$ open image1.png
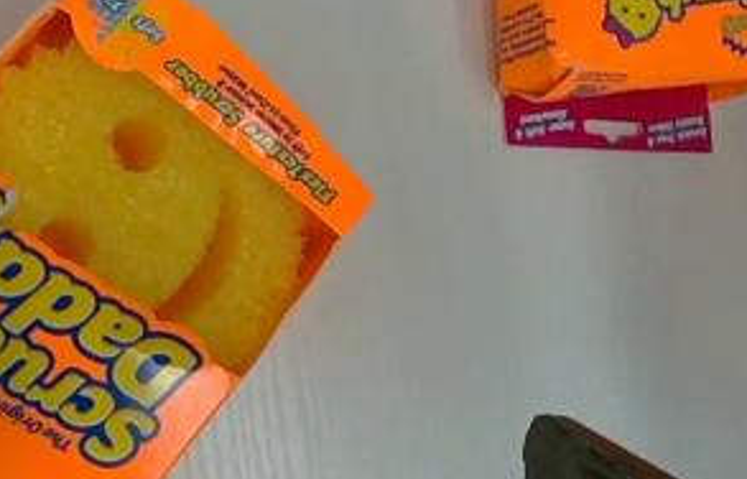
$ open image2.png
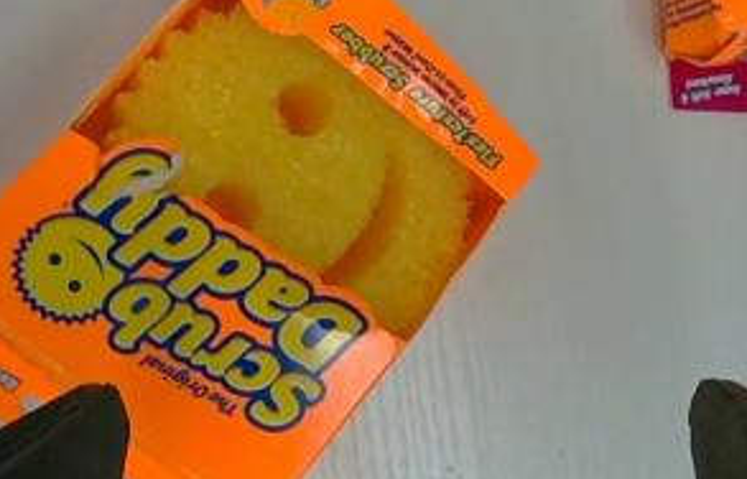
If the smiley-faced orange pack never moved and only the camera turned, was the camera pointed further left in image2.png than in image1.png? yes
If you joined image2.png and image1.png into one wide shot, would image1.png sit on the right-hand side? yes
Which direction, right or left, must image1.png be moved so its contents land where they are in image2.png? right
